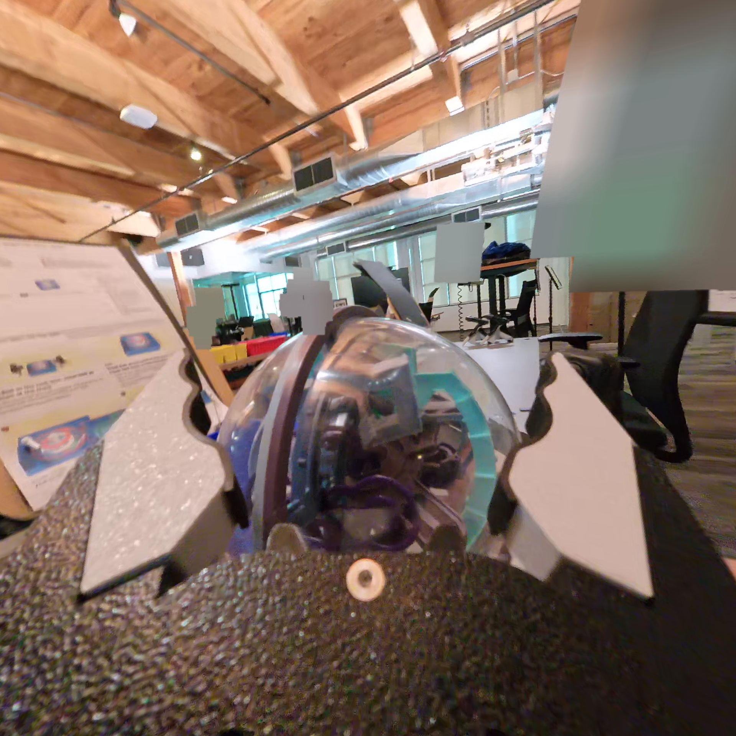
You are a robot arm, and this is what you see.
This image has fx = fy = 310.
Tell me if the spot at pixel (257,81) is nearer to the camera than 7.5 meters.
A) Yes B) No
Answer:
A) Yes
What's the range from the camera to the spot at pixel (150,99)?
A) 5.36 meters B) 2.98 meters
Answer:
B) 2.98 meters
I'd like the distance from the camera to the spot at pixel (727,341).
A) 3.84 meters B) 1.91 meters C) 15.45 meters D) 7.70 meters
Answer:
A) 3.84 meters
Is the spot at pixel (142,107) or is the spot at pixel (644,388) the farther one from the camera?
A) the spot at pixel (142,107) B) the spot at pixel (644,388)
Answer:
A) the spot at pixel (142,107)
